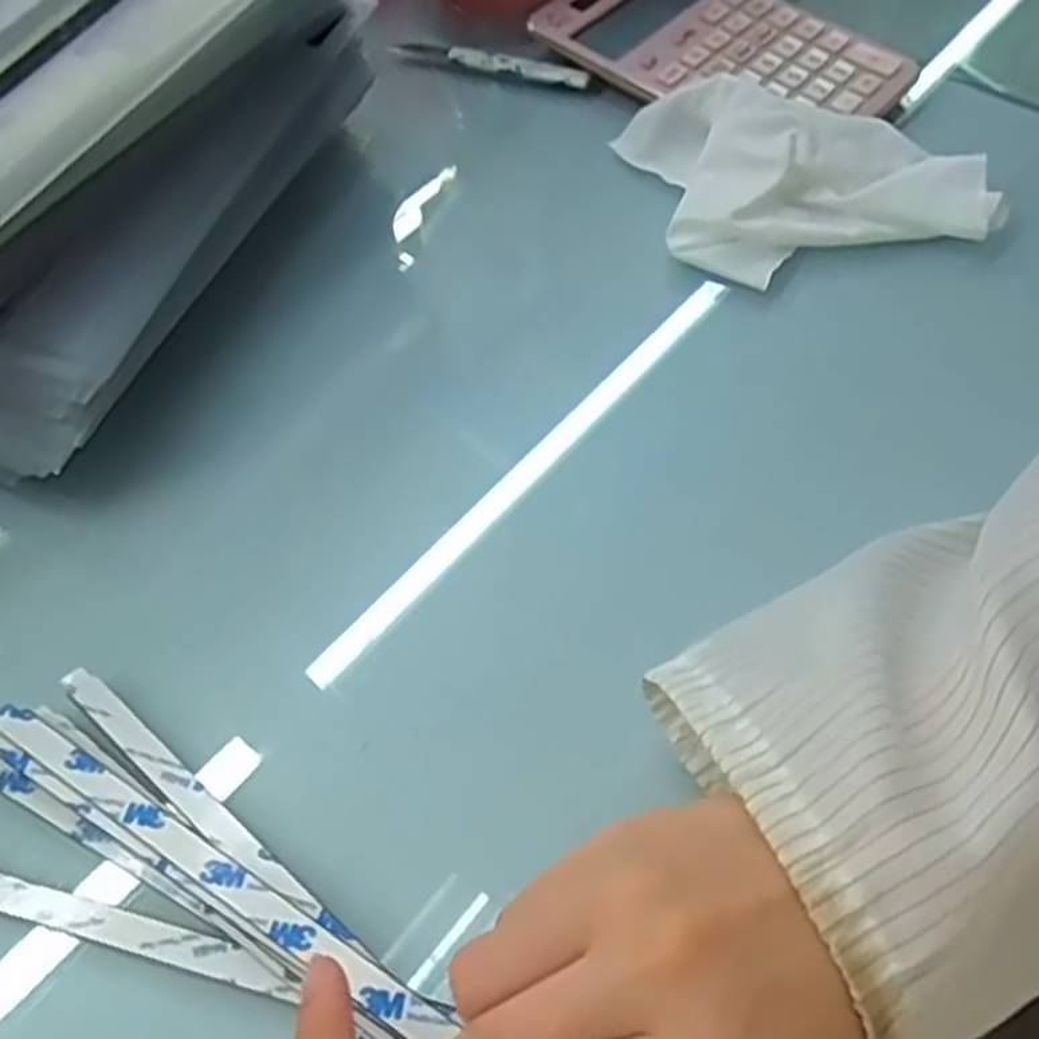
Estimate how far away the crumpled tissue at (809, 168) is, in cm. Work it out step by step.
Edge pixels: (623, 130), (984, 239)
Actual span parallel to the image plane ≈ 17.1 cm
Span in the image = √((984 − 623)² + (239 − 130)²) = 377 px
Focal length ≈ 960 px
Distance = focal length × actual span / span in the image = 960 × 17.1 / 377 = 43.5 cm
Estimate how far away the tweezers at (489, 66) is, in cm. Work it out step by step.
Edge pixels: (389, 46), (590, 80)
Actual span parallel to the image plane ≈ 10.7 cm
Span in the image = √((590 − 389)² + (80 − 46)²) = 204 px
Distance = focal length × actual span / span in the image = 960 × 10.7 / 204 = 50.4 cm
